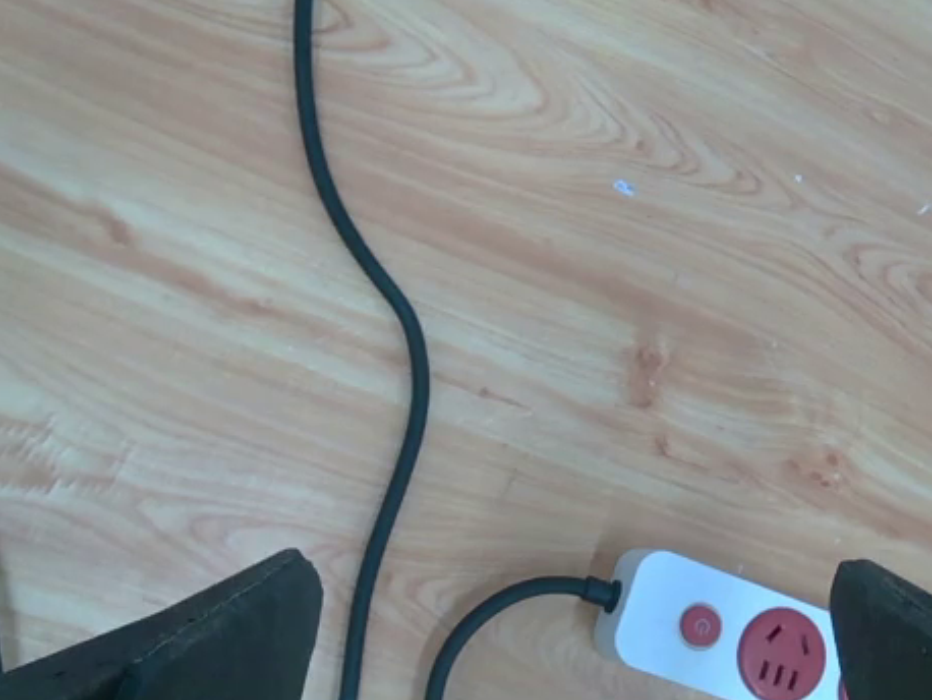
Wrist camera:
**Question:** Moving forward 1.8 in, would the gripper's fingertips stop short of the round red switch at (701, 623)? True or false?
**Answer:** True.

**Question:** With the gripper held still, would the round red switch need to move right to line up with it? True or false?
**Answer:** False.

